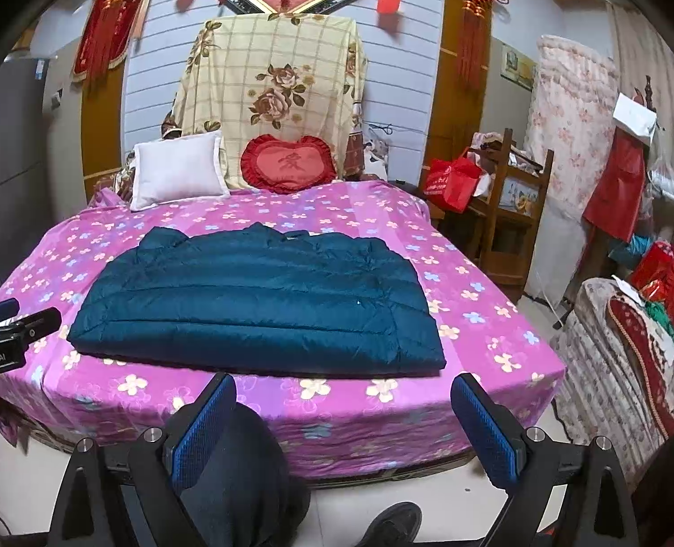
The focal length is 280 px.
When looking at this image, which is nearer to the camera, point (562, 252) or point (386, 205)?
point (386, 205)

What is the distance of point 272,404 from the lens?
27.8 centimetres

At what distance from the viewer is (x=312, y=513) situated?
0.444 metres

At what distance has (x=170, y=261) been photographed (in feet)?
1.436

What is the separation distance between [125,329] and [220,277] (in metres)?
0.155

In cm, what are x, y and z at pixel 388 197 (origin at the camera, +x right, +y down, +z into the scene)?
(19.7, -29.3, 102.5)

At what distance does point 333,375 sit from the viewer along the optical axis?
1.049 feet

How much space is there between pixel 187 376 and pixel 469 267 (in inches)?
25.83

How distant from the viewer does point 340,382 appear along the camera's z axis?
1.027ft

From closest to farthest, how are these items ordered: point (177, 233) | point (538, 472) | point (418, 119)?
point (538, 472) < point (177, 233) < point (418, 119)

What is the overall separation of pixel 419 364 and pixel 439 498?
1.586 feet

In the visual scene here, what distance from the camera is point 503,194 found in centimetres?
110.7

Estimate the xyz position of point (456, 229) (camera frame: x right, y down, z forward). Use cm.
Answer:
(62.6, -24.0, 134.7)

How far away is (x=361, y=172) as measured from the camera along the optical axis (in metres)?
1.310

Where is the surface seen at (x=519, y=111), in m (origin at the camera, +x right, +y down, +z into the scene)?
(1.216, -1.134, 1.328)

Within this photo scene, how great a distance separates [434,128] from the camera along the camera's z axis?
1363mm

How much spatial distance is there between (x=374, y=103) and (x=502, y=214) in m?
0.862

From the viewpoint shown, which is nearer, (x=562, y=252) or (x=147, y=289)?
(x=147, y=289)

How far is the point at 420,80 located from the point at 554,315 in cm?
157.4

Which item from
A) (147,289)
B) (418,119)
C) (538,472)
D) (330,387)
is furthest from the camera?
(418,119)

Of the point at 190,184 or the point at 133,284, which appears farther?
the point at 190,184

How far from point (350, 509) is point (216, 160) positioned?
1333mm

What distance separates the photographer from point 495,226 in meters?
1.148
